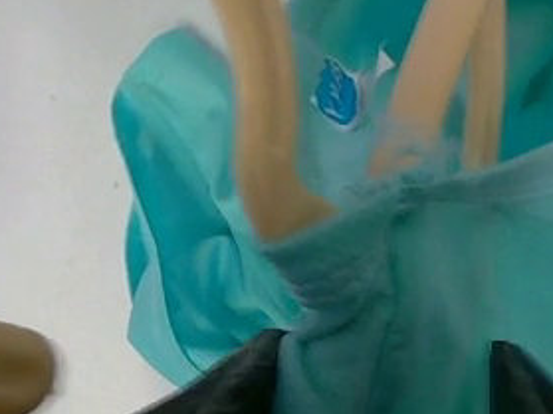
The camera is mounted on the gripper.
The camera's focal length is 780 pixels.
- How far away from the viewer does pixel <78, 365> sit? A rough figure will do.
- approx. 0.54 m
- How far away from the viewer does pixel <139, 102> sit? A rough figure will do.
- approx. 0.46 m
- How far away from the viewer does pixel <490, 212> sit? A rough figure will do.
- approx. 0.14 m
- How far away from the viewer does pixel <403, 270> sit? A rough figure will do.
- approx. 0.12 m
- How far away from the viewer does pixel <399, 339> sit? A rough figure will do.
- approx. 0.12 m
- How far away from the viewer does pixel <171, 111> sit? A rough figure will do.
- approx. 0.45 m
